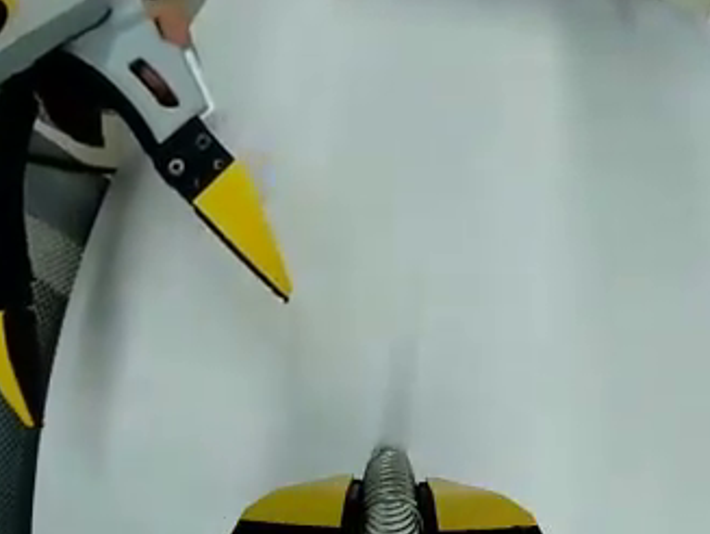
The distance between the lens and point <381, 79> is 27.3 cm.
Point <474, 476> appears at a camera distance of 19.0 cm.
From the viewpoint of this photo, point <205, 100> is 14.7 cm away.
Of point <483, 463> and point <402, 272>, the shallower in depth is point <483, 463>.
